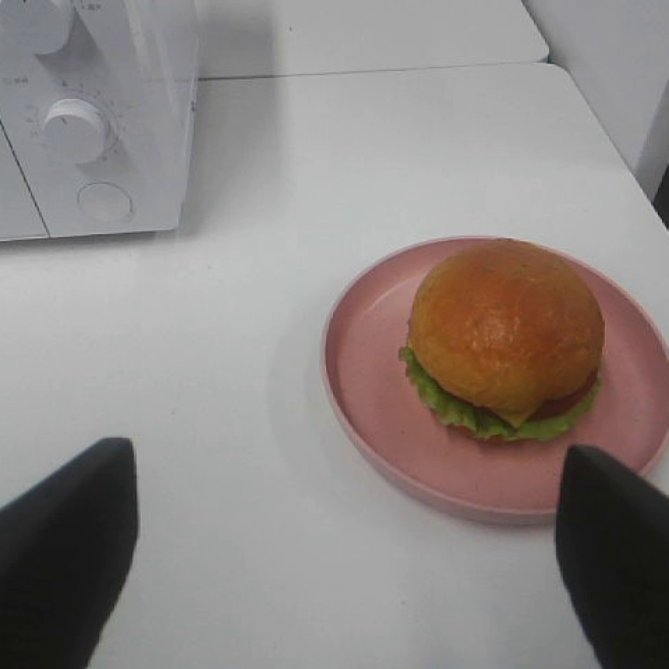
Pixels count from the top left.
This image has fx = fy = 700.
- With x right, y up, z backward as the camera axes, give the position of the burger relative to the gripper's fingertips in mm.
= (70, 19, -200)
